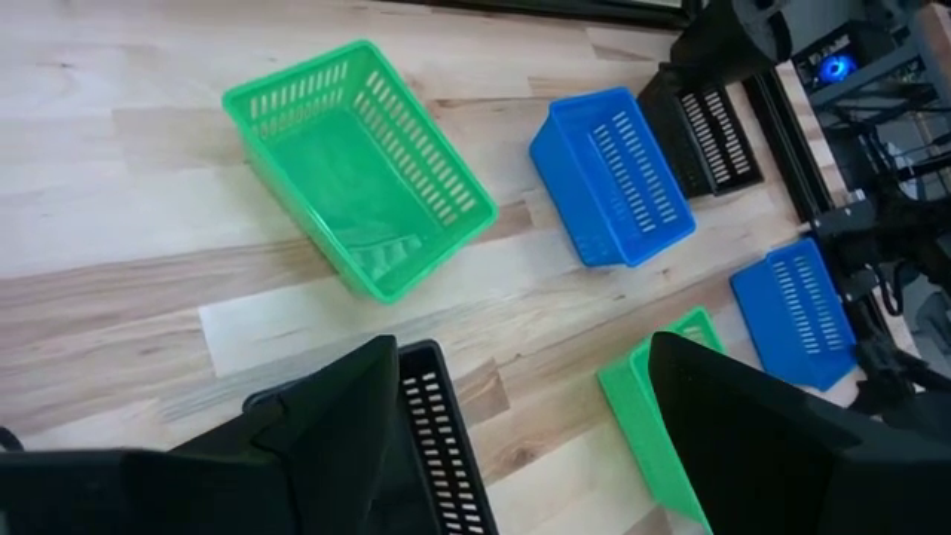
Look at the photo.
If the robot picked up the black basket at <427, 396>, it would carry it to the blue basket at <596, 153> by moving it to the right in the frame.
Since the blue basket at <596, 153> won't move, the green basket at <358, 164> must go to the right in the image to meet it.
the black basket at <427, 396> is the destination; in depth from the camera, the blue basket at <596, 153> goes closer
In this shot, the vertical image direction of the black basket at <427, 396> with respect to the blue basket at <596, 153> is down.
the on-screen vertical direction for getting the black basket at <427, 396> to the green basket at <358, 164> is up
